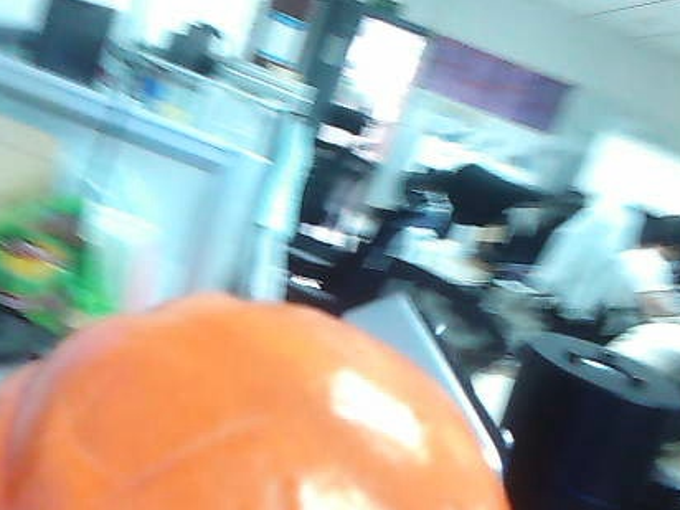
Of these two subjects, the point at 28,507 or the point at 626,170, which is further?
the point at 626,170

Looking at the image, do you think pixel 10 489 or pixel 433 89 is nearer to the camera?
pixel 10 489

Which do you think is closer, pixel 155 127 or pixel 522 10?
pixel 155 127

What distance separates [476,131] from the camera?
552.4 cm

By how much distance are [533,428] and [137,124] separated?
0.87 metres

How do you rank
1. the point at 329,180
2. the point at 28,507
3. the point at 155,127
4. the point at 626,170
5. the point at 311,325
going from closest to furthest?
the point at 28,507 < the point at 311,325 < the point at 155,127 < the point at 329,180 < the point at 626,170

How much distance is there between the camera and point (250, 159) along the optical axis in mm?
1053

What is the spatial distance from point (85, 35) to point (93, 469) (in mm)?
1683

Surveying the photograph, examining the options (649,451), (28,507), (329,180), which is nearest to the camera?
(28,507)

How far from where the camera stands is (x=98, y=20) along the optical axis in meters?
1.63

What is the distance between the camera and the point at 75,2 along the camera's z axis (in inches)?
57.75

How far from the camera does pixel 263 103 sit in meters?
2.22

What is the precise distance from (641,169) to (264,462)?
225.79 inches

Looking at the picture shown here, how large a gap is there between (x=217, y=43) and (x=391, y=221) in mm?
976

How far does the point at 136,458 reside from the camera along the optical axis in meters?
0.07

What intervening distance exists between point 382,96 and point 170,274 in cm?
460.6

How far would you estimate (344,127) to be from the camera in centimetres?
393.8

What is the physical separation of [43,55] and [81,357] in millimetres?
1466

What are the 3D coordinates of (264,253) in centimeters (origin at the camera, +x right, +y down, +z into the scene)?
(-21.3, -0.5, 211.0)

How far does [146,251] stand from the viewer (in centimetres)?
98.6

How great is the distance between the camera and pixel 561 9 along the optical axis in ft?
18.02

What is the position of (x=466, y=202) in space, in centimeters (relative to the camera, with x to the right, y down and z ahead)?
(24.8, -10.4, 149.6)

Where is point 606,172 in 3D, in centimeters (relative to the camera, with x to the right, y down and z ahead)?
(185.5, -57.6, 539.0)
